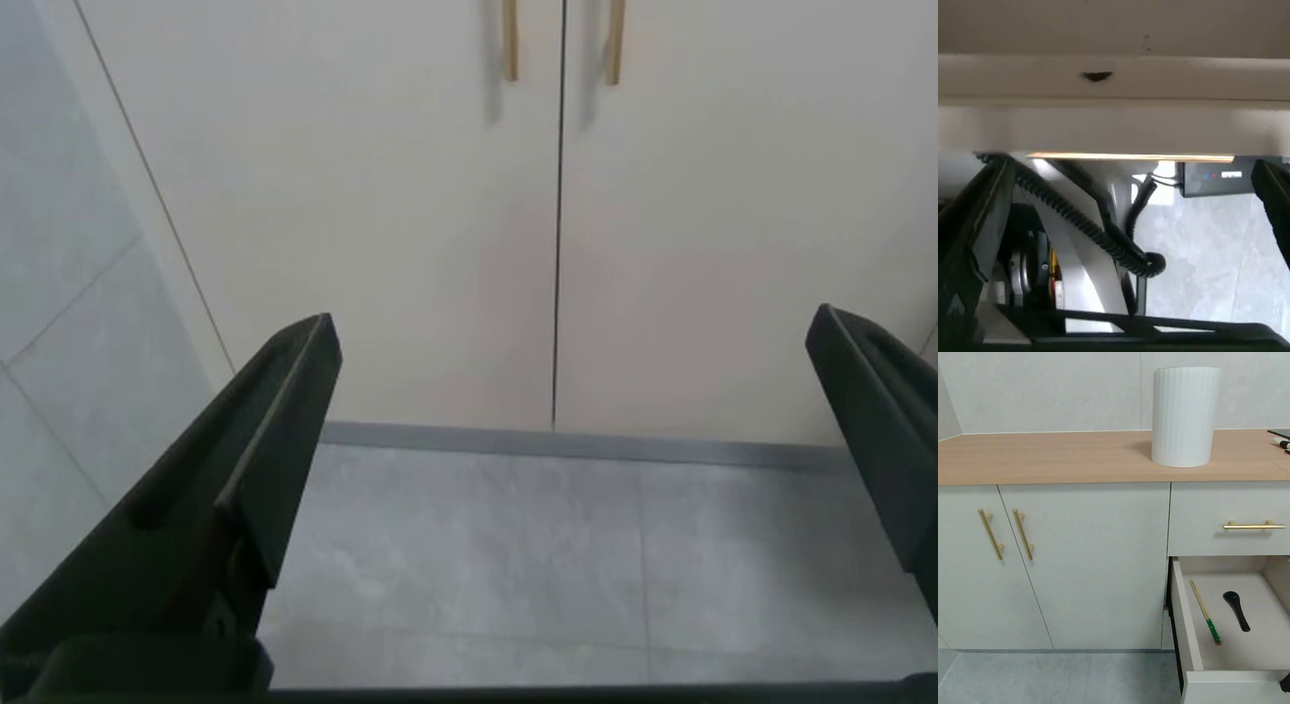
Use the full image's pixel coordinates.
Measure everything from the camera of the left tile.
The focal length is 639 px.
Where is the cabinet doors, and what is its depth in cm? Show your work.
Position in the image: (551, 196)
Edges: (171, 214), (553, 214)
Size in pixels = 553 - 171 = 382 px
Physical size ≈ 38.3 cm
Depth = focal length × physical size / size in pixels = 639 × 38.3 / 382 = 64.1 cm
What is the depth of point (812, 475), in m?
0.924
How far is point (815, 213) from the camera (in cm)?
60.0
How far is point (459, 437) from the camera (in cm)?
95.5
